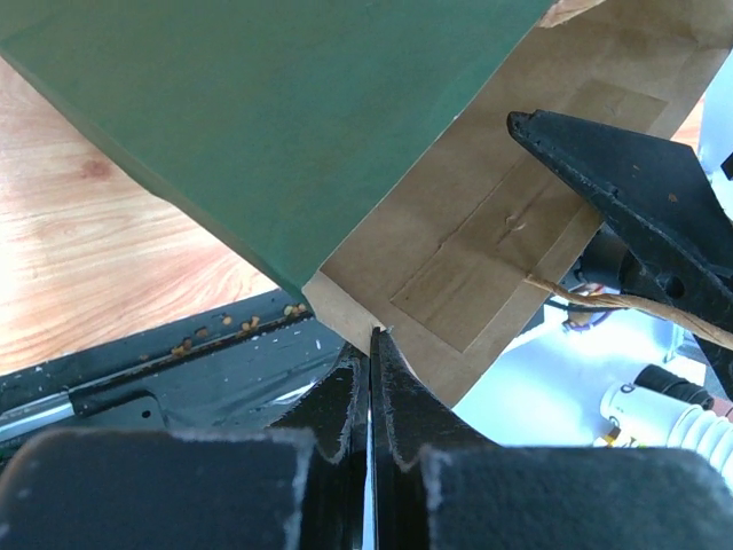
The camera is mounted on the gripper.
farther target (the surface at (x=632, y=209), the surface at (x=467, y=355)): The surface at (x=467, y=355)
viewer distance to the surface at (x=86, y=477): 32 millimeters
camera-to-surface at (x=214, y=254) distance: 371 millimeters
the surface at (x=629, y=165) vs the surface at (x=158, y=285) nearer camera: The surface at (x=629, y=165)
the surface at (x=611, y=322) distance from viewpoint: 695 millimeters
